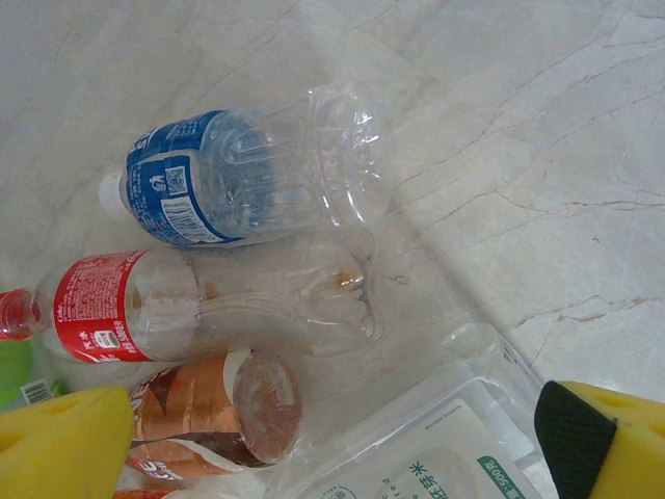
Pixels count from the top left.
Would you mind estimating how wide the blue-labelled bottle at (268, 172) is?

62 mm

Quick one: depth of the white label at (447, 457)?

167 mm

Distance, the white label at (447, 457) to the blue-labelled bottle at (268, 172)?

138 mm

